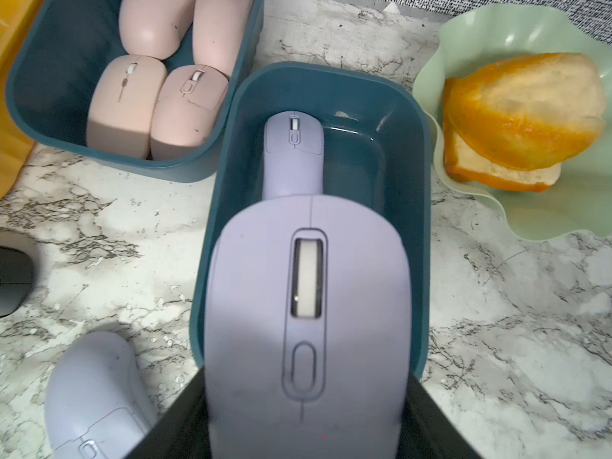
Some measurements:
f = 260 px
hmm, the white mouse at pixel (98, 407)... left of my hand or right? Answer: Left
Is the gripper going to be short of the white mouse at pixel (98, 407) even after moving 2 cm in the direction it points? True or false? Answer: True
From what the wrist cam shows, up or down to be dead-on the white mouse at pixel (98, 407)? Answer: Down
